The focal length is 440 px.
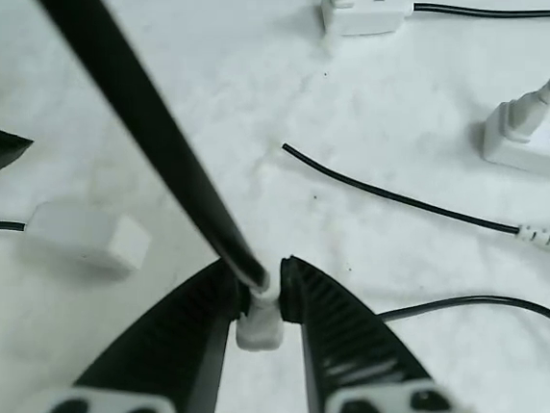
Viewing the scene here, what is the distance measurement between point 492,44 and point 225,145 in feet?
0.585

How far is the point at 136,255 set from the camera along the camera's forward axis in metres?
0.214

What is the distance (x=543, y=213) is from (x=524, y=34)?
0.403ft

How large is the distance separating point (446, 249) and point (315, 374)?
0.510ft

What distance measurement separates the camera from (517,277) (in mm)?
215

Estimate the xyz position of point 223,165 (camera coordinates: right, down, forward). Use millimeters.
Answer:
(-28, -23, 239)

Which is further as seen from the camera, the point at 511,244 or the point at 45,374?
the point at 511,244

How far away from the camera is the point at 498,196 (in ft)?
0.761

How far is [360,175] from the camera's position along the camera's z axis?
0.236 m

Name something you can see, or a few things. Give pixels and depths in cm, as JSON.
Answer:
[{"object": "white plug", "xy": [258, 328], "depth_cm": 13.0}]

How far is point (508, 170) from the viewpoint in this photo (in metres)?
0.238

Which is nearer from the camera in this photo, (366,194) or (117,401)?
(117,401)

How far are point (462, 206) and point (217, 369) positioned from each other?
171 mm

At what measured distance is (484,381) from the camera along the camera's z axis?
0.197 metres

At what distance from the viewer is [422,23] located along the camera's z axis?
27.9 cm

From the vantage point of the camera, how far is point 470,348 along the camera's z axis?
0.202 metres

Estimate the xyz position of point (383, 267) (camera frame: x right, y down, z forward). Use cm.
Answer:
(5.4, 3.0, 21.7)
